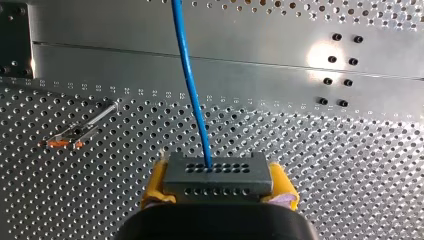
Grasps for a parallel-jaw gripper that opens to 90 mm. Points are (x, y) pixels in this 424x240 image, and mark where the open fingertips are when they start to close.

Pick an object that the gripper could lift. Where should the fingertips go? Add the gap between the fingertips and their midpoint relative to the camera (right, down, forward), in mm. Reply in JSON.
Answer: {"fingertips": [[44, 133], [106, 133]], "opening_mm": 64, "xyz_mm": [-144, 5, 317]}

